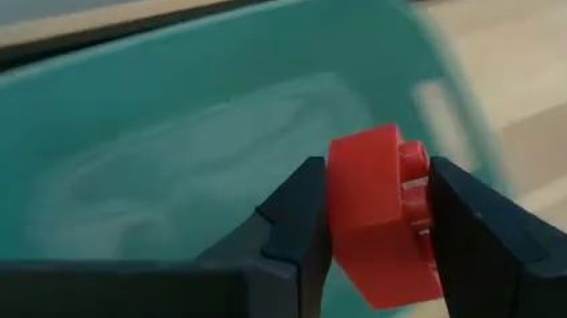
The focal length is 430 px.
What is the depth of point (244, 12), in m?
0.178
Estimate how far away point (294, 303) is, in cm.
6.1
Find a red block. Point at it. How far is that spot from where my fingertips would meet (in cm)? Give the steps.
Where the fingertips would meet: at (375, 183), depth ≈ 11.0 cm
Red block: at (380, 215), depth ≈ 8.8 cm
Ahead = object depth - fingertip depth = 8.8 - 11.0 = -2.2 cm
Right of the fingertips ≈ -0.1 cm
Down from the fingertips ≈ 0.3 cm
Distance = √(ahead² + right² + down²) = √((-2.2)² + (-0.1)² + 0.3²) = 2.2 cm
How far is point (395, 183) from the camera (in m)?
0.092
